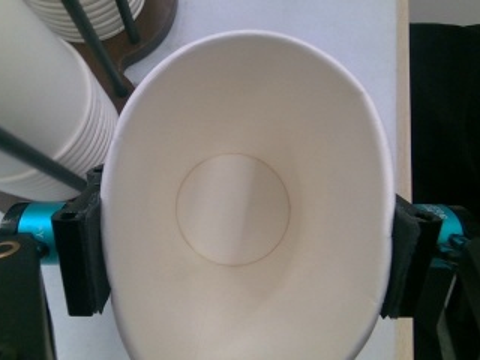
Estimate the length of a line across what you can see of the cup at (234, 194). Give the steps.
Real size ≈ 7.1 cm
Endpoints: (101, 195), (392, 193)
Apparent size = √((392 − 101)² + (195 − 193)²) = 291 px
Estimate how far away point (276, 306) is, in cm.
9.7
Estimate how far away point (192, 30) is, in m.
0.22
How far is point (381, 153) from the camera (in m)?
0.08
